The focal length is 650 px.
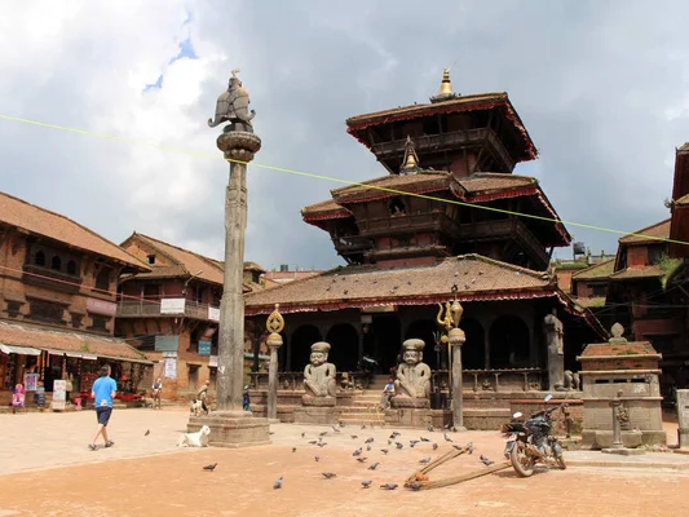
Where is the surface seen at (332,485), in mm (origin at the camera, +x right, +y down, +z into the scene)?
(-167, 3254, 9381)

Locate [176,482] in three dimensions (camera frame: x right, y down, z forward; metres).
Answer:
(-2.43, 3.24, 9.40)

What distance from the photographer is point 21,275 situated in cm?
3648

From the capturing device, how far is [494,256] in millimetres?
30481

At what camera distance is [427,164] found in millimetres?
34516

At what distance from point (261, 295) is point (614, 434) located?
19.0 metres

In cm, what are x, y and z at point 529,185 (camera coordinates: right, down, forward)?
(798, -316, 2839)

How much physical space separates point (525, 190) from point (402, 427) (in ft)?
41.5

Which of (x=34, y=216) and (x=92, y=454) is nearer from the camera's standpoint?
(x=92, y=454)

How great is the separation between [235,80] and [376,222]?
1404 cm

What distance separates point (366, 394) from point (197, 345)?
27.8 m

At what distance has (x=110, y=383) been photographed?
14267mm

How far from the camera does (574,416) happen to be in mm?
18927

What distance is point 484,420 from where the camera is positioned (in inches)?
885

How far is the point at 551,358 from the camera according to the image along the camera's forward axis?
22890 mm

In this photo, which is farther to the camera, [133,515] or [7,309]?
[7,309]

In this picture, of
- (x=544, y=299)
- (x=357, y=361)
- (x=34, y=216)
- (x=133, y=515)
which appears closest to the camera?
(x=133, y=515)

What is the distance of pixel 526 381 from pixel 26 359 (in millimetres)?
26977

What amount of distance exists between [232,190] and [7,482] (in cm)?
926

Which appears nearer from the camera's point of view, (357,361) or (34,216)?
(357,361)

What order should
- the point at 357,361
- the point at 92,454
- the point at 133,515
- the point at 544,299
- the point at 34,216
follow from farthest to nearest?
1. the point at 34,216
2. the point at 357,361
3. the point at 544,299
4. the point at 92,454
5. the point at 133,515

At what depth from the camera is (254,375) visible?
94.4 feet

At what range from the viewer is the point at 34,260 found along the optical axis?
3745cm
